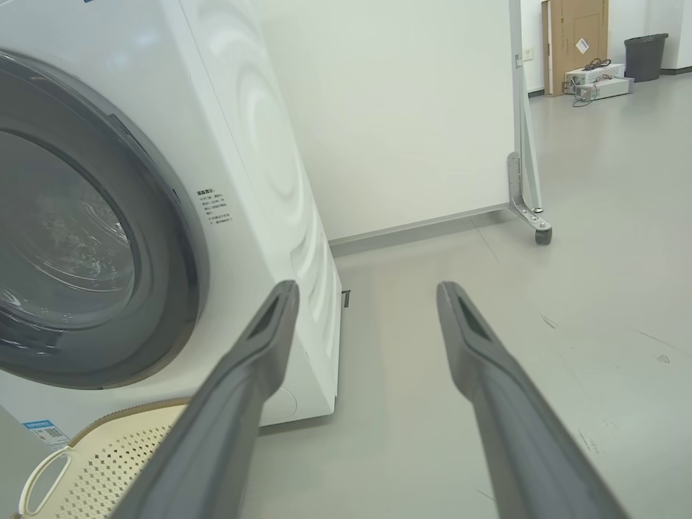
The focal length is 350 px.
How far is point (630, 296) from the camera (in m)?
0.692
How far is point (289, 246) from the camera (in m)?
0.566
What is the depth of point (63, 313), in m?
0.524
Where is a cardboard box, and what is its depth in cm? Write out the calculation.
Location: (579, 33)
Edge pixels: (547, 47), (607, 47)
Size in the image = 607 − 547 = 60 px
True size ≈ 43.5 cm
Depth = focal length × true size ÷ size in the image = 350 × 43.5 ÷ 60 = 253.8 cm
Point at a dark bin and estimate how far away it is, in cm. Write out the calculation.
Location: (646, 45)
Edge pixels: (626, 58), (662, 57)
Size in the image = √((662 − 626)² + (58 − 57)²) = 36 px
True size ≈ 22.6 cm
Depth = focal length × true size ÷ size in the image = 350 × 22.6 ÷ 36 = 219.7 cm
